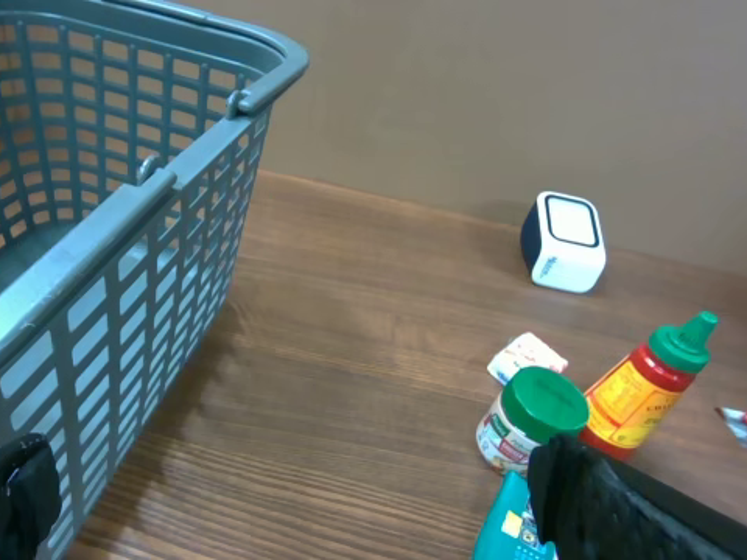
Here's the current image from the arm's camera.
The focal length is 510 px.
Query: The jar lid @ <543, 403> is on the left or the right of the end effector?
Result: Right.
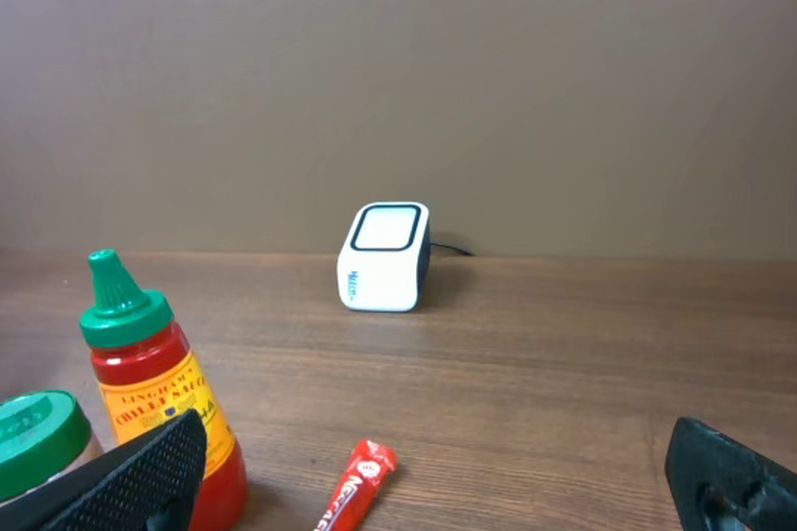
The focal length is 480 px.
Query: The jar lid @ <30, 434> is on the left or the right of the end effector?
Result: Left.
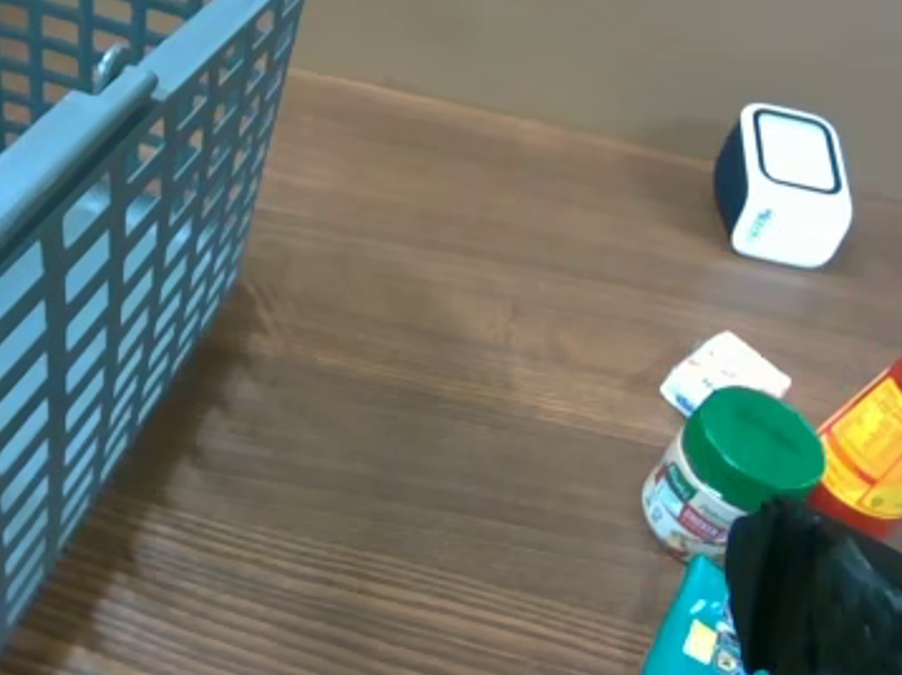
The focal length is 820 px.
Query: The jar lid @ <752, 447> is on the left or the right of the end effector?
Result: Right.
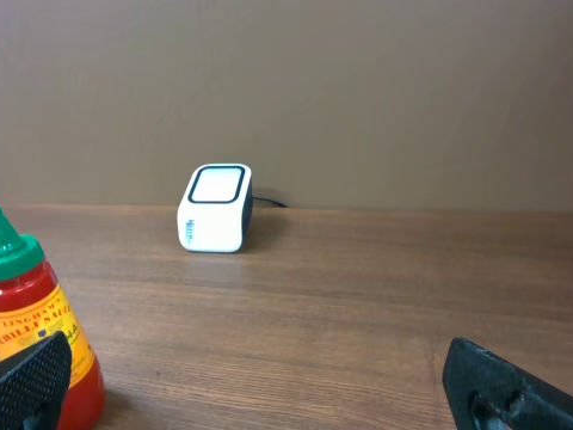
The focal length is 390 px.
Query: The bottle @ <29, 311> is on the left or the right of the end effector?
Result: Left.
